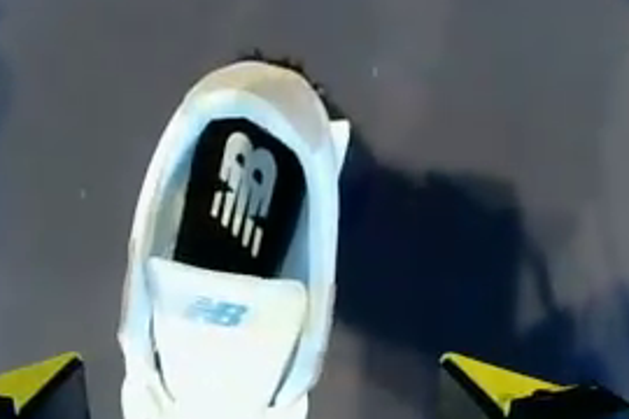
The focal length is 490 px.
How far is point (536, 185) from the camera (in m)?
0.282
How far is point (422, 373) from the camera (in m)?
0.288
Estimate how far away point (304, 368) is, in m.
0.199
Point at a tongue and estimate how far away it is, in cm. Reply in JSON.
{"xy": [224, 327], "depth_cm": 19.7}
